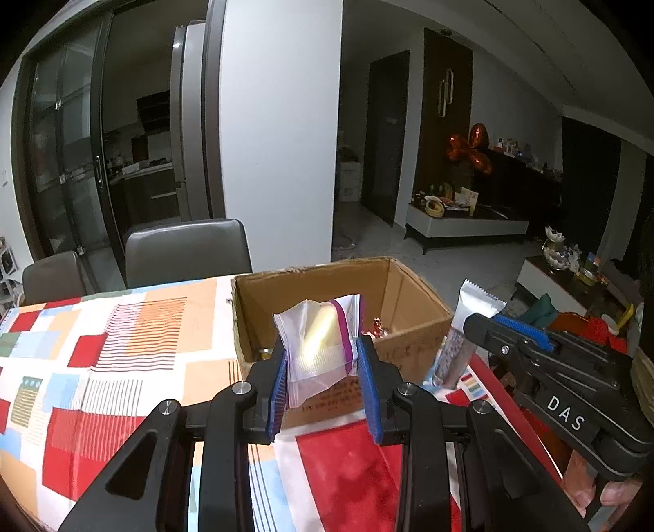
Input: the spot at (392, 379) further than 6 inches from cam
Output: No
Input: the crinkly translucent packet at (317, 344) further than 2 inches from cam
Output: Yes
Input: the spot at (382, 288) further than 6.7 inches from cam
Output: Yes
